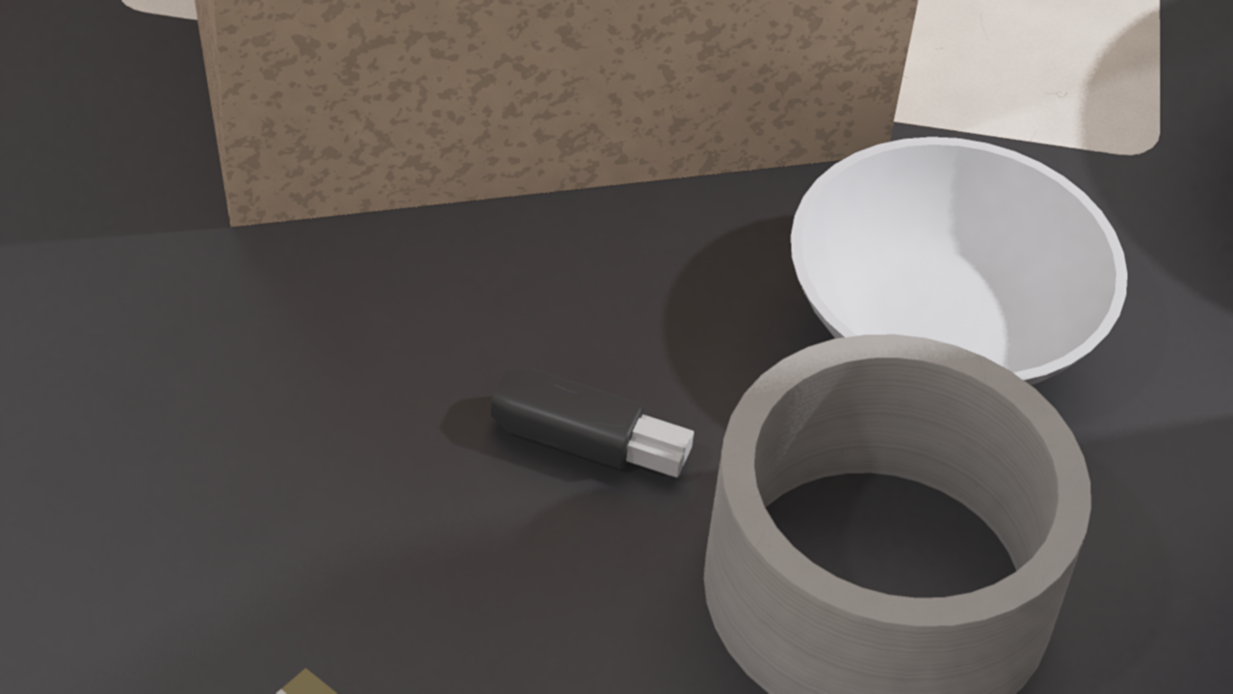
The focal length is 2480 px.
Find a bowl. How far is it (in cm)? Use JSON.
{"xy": [960, 253], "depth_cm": 72.9}
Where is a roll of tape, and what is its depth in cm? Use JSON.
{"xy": [926, 440], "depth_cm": 66.4}
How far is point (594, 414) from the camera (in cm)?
66.7
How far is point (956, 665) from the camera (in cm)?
60.1
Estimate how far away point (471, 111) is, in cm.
70.9
